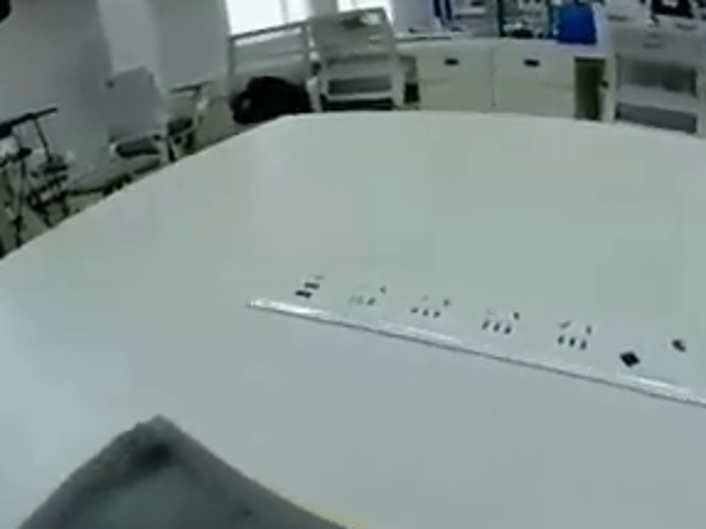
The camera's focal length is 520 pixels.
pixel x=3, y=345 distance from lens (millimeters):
353
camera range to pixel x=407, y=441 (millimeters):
208
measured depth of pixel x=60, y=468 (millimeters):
219
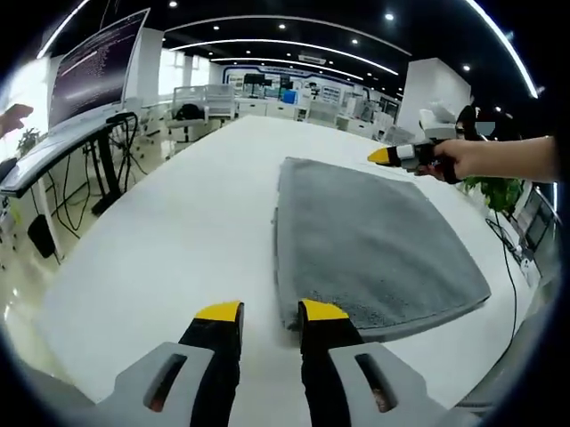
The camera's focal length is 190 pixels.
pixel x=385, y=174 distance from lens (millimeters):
459
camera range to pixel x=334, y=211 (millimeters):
265
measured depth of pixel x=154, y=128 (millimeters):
2536
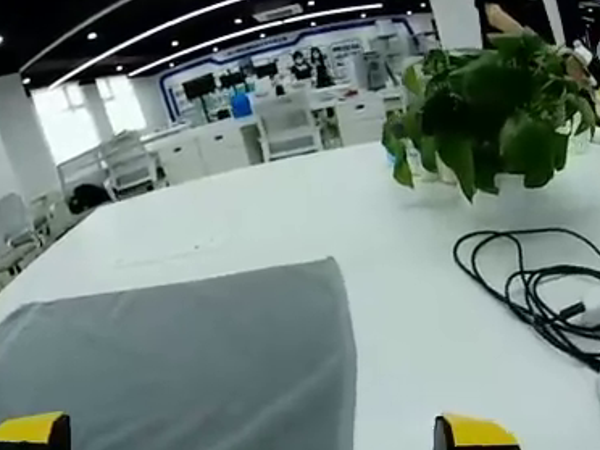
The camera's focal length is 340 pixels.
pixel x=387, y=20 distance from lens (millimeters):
6033
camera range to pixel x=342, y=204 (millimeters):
699
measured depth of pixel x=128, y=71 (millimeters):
5868
